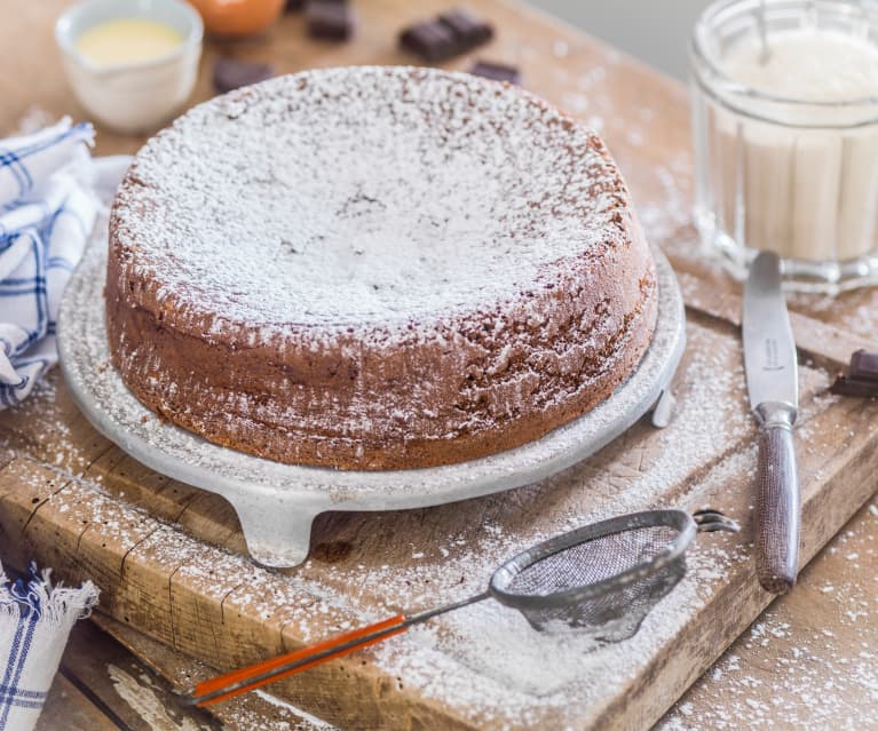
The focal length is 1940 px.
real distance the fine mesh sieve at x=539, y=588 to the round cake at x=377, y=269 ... 6 inches.
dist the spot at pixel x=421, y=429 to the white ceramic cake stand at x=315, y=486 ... 2 inches.
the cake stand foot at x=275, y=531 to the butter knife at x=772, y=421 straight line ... 9 inches.
